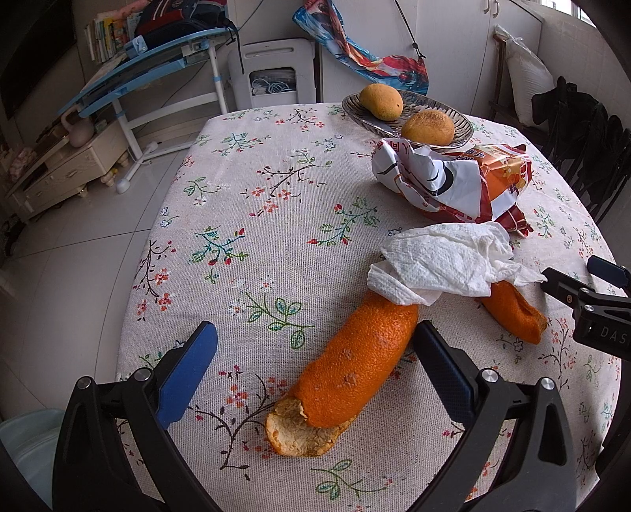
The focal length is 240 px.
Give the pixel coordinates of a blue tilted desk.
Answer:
(158, 67)

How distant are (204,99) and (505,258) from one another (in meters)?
1.219

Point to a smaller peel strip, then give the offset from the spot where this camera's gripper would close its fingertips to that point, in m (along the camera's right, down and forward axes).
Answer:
(517, 311), offset (0.112, -0.004, -0.034)

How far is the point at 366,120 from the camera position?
22.8 centimetres

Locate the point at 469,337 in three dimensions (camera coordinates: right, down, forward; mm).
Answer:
(83, 44, 105)

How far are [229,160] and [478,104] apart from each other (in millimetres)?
1355

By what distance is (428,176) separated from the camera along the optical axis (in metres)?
0.125

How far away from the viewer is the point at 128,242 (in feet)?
2.400

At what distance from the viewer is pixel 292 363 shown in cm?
10.4

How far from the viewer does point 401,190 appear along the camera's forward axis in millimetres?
144

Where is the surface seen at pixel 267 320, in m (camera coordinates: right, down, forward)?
(-0.023, 0.032, 0.116)

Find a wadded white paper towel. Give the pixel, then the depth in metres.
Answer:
(442,264), 0.094 metres

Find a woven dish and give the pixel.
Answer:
[454,118]

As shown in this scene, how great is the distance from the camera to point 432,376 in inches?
3.30

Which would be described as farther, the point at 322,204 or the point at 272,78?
the point at 272,78

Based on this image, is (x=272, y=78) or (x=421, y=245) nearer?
(x=421, y=245)

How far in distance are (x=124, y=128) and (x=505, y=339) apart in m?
1.544

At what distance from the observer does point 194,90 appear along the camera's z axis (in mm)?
916

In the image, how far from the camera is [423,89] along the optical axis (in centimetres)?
80.5

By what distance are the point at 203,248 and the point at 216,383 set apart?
0.082 metres

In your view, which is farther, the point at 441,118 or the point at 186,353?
the point at 441,118

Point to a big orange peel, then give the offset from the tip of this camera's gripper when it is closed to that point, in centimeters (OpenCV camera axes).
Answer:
(355, 366), offset (1.6, 0.7, -4.6)
